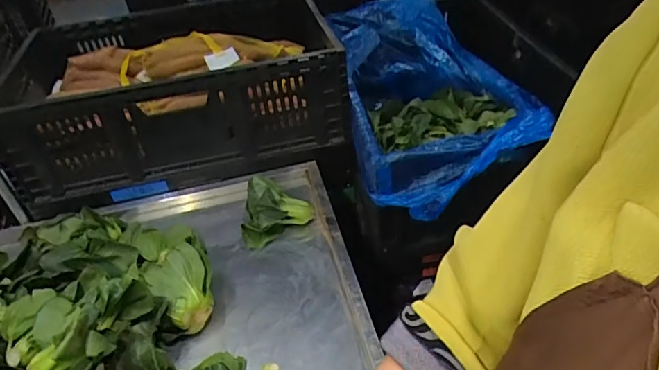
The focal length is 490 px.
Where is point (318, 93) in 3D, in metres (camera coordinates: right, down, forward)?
(-0.020, -0.161, 0.860)

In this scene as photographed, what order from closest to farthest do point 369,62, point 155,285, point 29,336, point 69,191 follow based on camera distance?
point 29,336, point 155,285, point 69,191, point 369,62

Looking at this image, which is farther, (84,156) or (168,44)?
(168,44)

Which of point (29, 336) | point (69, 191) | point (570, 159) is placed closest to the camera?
point (570, 159)

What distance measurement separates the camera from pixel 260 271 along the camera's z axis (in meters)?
0.76

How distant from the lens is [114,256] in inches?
27.86

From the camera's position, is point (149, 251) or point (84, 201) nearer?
point (149, 251)

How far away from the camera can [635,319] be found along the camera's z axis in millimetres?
184

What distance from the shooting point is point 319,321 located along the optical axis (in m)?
0.68

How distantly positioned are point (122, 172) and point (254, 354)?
1.369ft

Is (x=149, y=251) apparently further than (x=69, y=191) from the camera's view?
No

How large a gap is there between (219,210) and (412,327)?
592 mm

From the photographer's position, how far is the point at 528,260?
11.70 inches

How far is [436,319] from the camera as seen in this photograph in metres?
0.36

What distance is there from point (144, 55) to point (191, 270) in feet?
1.60

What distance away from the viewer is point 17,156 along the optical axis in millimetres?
788

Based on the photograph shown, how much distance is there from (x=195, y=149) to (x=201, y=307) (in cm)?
31.8

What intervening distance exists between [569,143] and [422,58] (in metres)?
0.90

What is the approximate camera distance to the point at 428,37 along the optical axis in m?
1.09

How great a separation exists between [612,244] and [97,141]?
0.80m

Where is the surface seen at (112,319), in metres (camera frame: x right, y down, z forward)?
(-0.272, 0.169, 0.610)

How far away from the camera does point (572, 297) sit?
21.9cm

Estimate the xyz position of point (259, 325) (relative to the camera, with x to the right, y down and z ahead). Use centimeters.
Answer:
(-10.0, 19.9, 68.8)
